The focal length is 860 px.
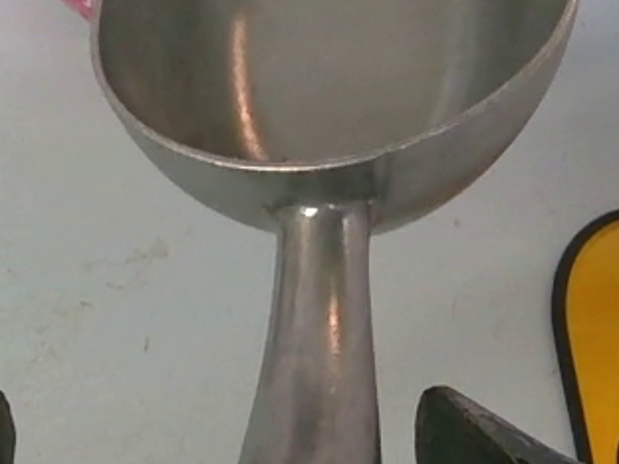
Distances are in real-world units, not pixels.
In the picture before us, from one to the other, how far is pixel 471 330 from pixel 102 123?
9.57 inches

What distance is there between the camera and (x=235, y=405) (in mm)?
428

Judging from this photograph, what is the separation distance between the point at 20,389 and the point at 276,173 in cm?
31.0

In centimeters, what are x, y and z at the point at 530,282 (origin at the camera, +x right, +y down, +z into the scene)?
(13.2, 3.2, 53.5)

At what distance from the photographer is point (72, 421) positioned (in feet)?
1.295

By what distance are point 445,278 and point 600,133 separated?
0.621 feet

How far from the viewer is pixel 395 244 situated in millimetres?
515

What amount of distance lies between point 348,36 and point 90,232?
0.303m

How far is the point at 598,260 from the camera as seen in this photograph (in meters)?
0.536

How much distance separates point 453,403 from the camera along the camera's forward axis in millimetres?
132

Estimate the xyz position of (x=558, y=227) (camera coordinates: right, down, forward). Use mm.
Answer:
(156, -2, 566)

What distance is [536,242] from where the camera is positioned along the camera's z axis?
1.814 feet

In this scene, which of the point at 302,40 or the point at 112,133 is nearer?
the point at 302,40

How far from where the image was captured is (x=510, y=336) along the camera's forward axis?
1.669ft

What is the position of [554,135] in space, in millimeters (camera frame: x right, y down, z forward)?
(164, -64, 608)

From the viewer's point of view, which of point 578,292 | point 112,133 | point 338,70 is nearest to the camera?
point 338,70

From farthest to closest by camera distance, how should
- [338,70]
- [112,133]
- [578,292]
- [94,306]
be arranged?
[578,292] → [112,133] → [94,306] → [338,70]

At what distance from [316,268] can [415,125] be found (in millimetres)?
50

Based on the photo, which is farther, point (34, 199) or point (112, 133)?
point (112, 133)

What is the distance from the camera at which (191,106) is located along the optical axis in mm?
165

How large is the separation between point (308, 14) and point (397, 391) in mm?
315

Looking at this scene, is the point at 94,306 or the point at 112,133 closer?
the point at 94,306

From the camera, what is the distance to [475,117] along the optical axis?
12.9 centimetres
